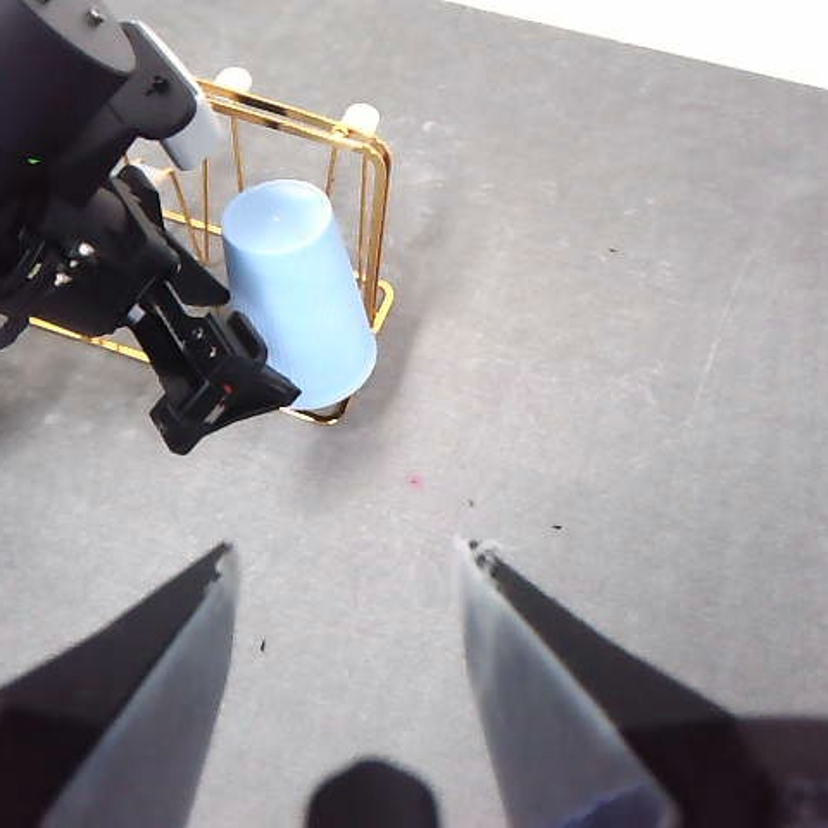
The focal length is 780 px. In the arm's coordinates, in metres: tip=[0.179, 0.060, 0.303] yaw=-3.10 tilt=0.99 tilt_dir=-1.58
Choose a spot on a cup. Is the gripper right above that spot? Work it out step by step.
Cup: pixel (292, 283)
Going straight down, the gripper lands at: (302, 822)
Error right in the image: about -0.020 m
Error up in the image: about 0.212 m
Image right, in the arm's axes = (cos(yaw), sin(yaw)) = (cos(-3.10), sin(-3.10)) = (-0.999, -0.042)
Image up, in the arm's axes = (-sin(yaw), cos(yaw)) = (0.042, -0.999)
Move = error right * image right + error up * image up = -0.020 * (-0.999, -0.042) + 0.212 * (0.042, -0.999) = (0.029, -0.211) m
Goal = tip + move = (0.179, 0.060) + (0.029, -0.211) = (0.208, -0.151) m
Distance to move = sqrt(0.029^2 + (-0.211)^2) = 0.213 m
Lined up (within 0.02 m)? 0.213 >= 0.02, so no
